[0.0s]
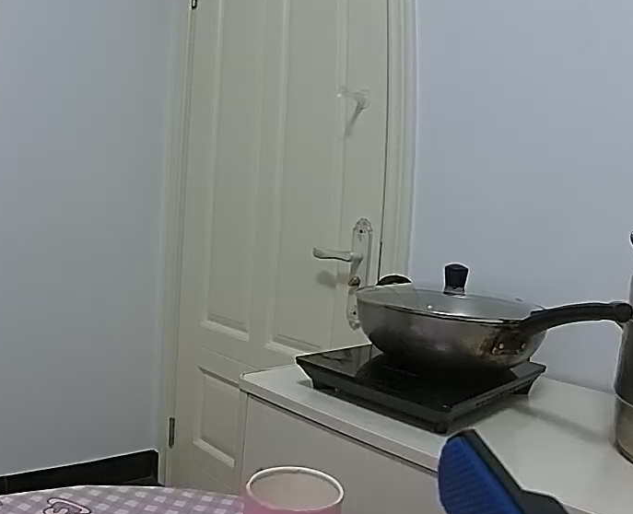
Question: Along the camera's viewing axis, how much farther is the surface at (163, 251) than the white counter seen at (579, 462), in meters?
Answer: 1.33 m

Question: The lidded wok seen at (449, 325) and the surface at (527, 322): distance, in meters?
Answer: 0.11 m

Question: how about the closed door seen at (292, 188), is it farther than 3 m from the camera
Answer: No

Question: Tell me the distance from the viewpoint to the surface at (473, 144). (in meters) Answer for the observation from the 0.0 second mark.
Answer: 1.13 m

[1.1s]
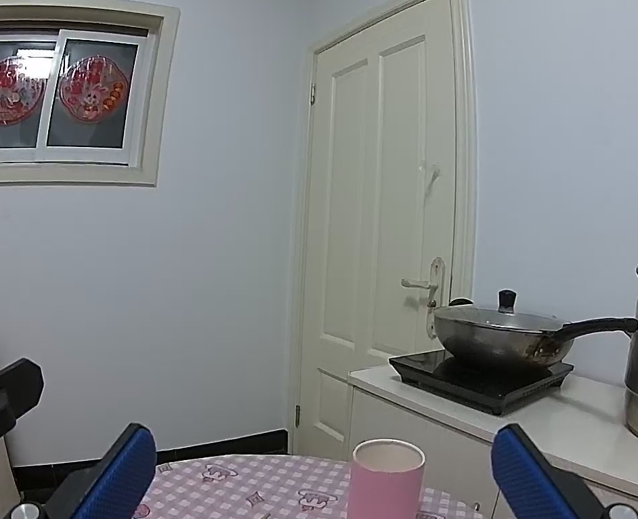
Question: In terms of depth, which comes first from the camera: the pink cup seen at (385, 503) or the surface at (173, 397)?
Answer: The pink cup seen at (385, 503)

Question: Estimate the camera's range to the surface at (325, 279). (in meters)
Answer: 1.79 m

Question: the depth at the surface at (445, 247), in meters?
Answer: 1.26 m

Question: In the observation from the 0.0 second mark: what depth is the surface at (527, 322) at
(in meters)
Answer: 0.71 m

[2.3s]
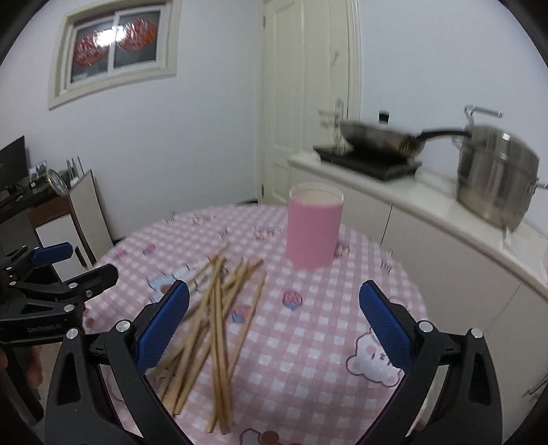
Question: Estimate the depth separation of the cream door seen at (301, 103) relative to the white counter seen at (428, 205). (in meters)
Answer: 0.80 m

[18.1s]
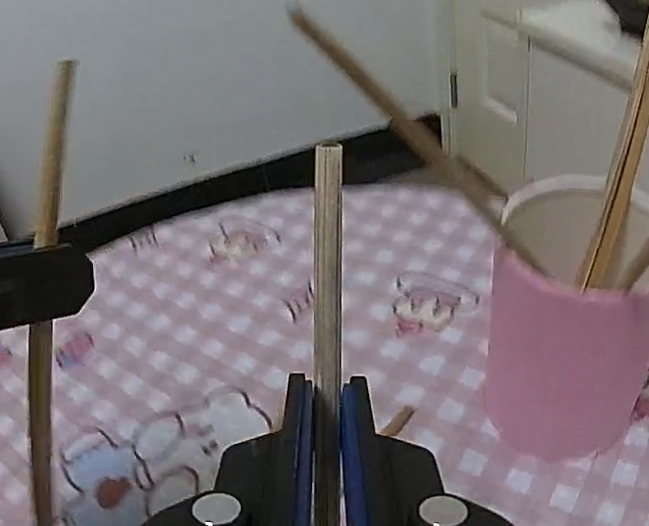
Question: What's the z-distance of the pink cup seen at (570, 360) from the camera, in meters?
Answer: 0.23 m

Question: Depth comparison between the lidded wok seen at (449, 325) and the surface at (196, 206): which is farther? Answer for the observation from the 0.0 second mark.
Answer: The surface at (196, 206)

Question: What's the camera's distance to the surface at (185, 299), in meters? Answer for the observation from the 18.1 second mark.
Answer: 0.40 m

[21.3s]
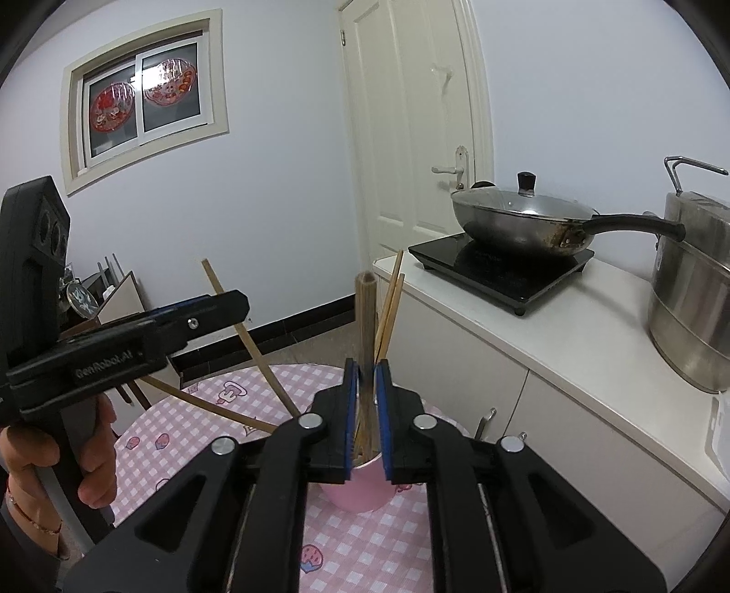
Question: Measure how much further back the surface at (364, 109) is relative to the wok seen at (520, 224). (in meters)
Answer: 0.85 m

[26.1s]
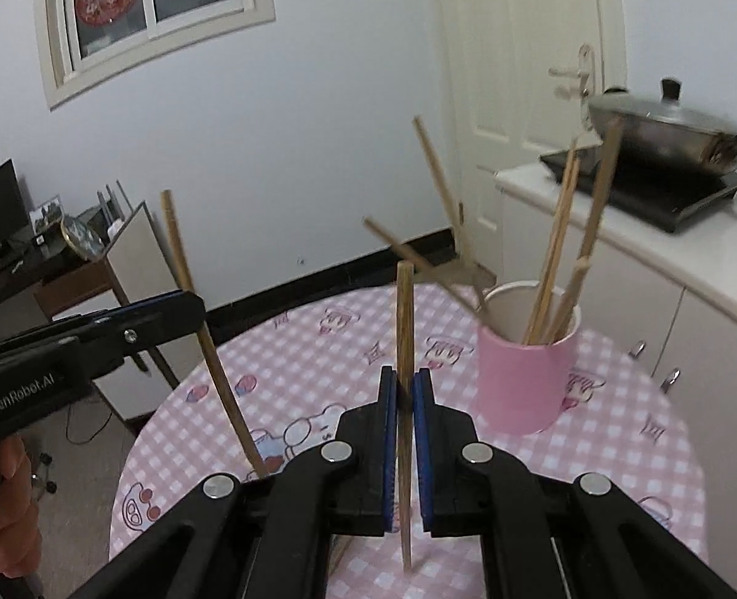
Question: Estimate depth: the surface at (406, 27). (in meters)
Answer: 1.34 m

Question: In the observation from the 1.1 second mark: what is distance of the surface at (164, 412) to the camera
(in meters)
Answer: 1.67 m

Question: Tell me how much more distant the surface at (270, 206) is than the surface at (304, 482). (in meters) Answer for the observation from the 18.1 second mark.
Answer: 0.39 m

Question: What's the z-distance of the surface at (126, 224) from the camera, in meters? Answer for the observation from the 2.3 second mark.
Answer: 1.40 m

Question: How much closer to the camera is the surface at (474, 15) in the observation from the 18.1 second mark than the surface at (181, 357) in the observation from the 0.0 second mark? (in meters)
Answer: 0.39 m

